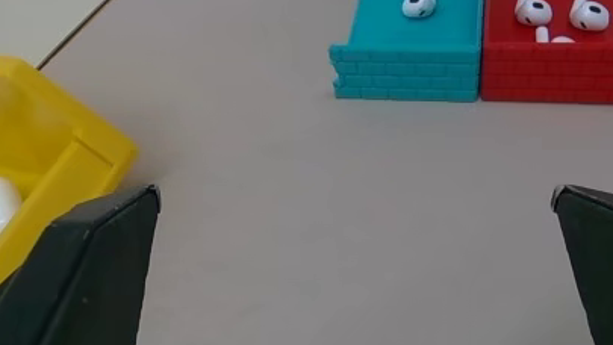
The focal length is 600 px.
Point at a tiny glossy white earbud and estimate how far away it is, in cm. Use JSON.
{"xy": [588, 15], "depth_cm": 29.0}
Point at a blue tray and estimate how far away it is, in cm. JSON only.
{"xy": [401, 59], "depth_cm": 27.8}
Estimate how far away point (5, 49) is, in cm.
38.4
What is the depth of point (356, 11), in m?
0.345
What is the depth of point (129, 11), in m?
0.388
